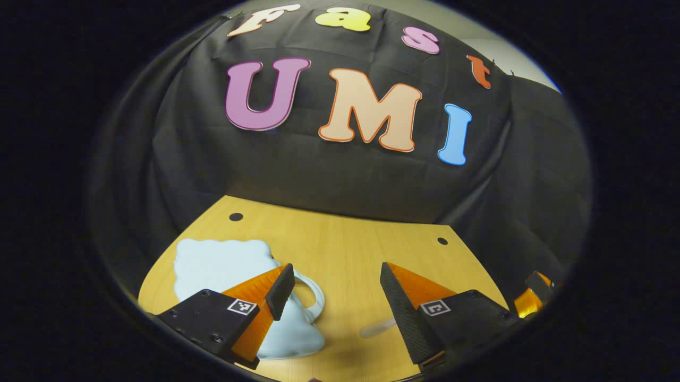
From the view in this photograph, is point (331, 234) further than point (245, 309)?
Yes

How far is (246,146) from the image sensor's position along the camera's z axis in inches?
20.58

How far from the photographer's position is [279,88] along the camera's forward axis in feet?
1.409

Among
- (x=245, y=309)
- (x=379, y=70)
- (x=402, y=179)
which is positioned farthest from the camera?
(x=402, y=179)

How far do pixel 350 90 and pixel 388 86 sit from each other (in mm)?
140

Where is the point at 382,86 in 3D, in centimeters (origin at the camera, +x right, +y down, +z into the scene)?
(14.7, -42.2, 46.4)

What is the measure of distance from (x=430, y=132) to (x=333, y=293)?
692 millimetres

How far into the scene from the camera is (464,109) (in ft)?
1.637

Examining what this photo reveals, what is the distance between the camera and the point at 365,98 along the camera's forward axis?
0.482 m

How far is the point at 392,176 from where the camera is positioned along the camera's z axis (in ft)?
2.045

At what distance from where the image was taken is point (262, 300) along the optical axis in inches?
3.15

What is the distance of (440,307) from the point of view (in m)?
0.061

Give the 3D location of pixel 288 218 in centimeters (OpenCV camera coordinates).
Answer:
(-19.5, 10.6, 61.7)

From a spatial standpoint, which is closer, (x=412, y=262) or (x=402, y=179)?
(x=412, y=262)

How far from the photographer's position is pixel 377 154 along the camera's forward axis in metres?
0.579

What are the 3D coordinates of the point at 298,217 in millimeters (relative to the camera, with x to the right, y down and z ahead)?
(-160, 102, 640)

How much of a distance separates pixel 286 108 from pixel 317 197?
0.386 meters

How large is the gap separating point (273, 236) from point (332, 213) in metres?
0.269

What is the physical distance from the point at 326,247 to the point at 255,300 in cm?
46.4

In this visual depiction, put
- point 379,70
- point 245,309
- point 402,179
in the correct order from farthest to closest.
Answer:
point 402,179, point 379,70, point 245,309

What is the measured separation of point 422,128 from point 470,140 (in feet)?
0.934

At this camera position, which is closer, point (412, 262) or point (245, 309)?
point (245, 309)

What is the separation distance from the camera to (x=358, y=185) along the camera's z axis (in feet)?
2.081
